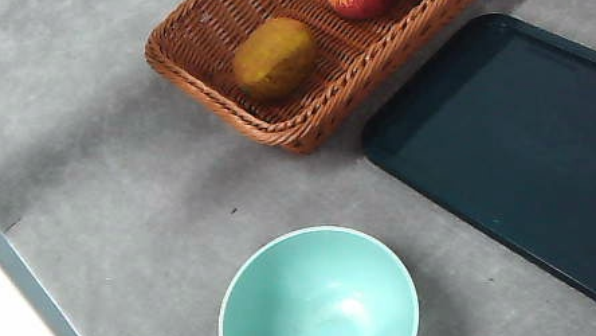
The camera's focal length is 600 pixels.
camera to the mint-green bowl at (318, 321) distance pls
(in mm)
The depth is 410mm.
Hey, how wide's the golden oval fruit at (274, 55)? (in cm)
Somewhere near 7.0cm.
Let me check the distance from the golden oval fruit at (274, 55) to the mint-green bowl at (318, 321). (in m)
About 0.209m.
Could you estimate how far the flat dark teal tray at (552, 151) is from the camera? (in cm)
It's about 41.7cm away.
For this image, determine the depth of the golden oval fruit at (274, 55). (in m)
It's roughly 0.469m from the lens.
